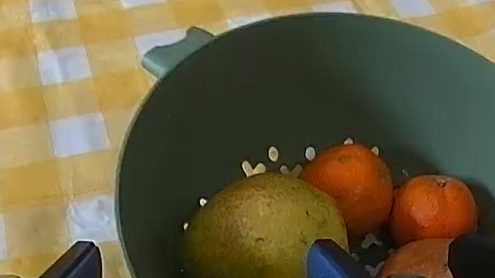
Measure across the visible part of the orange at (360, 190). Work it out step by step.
Actual size ≈ 4.3 cm
Edges: (325, 151), (385, 218)
Apparent size = √((385 - 325)² + (218 - 151)²) = 90 px
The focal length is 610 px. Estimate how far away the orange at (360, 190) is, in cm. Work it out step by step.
Depth = focal length · actual size / apparent size = 610 · 4.3 / 90 = 29.1 cm
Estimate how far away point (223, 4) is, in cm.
41.3
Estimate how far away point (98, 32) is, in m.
0.390
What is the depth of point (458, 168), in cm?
29.1
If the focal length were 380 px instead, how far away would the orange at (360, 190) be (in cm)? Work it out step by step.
Depth = focal length · actual size / apparent size = 380 · 4.3 / 90 = 18.2 cm
